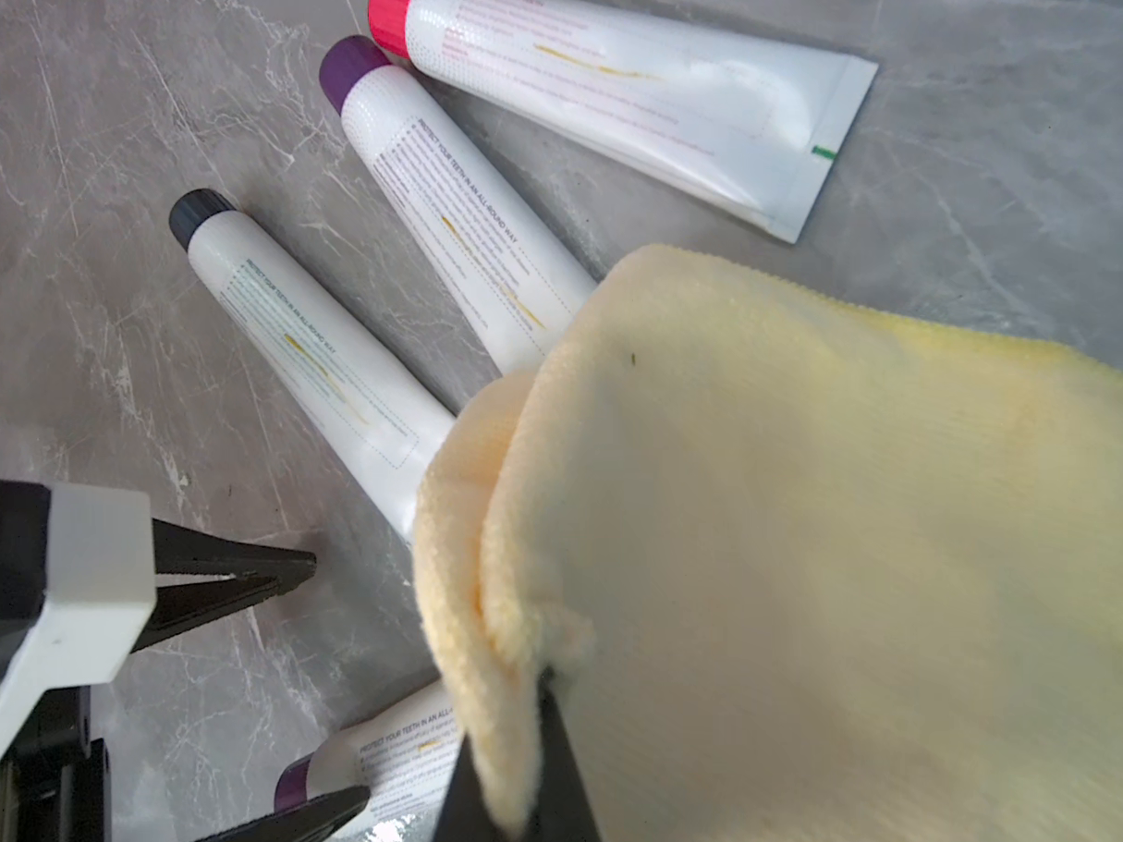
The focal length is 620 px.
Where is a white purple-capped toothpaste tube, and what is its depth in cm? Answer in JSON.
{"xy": [519, 284], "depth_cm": 20.6}
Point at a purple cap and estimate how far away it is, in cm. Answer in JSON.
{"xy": [353, 56], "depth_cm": 22.5}
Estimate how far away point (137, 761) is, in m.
0.32
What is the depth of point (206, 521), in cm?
29.7
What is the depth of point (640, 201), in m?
0.20
